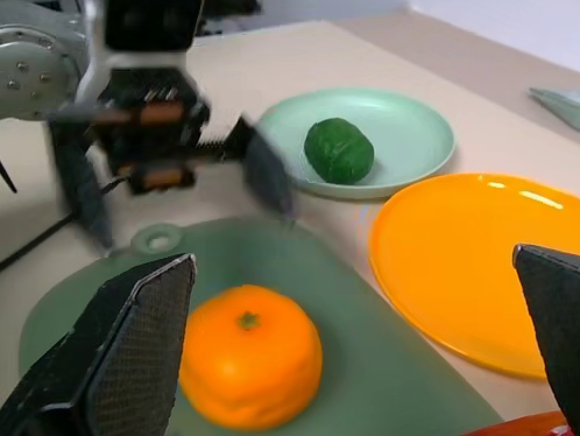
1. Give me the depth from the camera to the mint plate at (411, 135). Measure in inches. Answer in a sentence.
The camera sees the mint plate at (411, 135) at a depth of 18.6 in.
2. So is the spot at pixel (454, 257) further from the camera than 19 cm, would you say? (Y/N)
Y.
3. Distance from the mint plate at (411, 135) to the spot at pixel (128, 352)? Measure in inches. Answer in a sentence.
The spot at pixel (128, 352) and the mint plate at (411, 135) are 17.6 in apart.
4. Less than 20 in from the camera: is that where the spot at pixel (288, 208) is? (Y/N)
Y.
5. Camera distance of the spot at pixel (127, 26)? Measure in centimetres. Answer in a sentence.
The spot at pixel (127, 26) lies at roughly 20.8 cm from the camera.
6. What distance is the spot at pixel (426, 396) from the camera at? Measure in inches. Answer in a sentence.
The spot at pixel (426, 396) is at a depth of 9.6 in.
